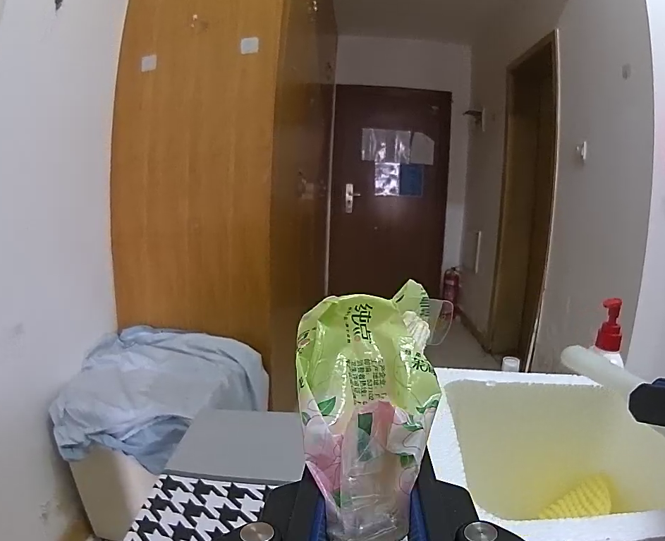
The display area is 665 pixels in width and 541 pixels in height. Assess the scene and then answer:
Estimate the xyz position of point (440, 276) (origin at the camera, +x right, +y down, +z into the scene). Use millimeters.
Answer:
(997, 48, 3951)

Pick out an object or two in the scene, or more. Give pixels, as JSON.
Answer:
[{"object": "ribbed yellow foam net", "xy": [579, 496]}]

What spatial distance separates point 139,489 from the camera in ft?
3.24

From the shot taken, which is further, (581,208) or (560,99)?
(560,99)

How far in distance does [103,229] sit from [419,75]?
3243 millimetres

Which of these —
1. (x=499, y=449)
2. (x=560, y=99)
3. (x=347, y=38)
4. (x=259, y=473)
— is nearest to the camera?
(x=499, y=449)

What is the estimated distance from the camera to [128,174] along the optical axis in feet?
4.54

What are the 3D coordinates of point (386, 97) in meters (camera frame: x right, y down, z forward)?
(0.457, -1.590, 3.730)

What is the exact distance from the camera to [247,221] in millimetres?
1397

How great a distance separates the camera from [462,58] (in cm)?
362.1

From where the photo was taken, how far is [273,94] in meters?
1.32

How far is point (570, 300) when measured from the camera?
1.77 meters

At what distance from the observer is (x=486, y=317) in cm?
299.6

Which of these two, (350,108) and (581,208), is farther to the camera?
(350,108)

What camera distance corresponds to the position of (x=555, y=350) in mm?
1883

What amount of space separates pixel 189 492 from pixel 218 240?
1.11 meters

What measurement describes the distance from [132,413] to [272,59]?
3.729 feet

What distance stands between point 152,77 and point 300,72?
0.69m
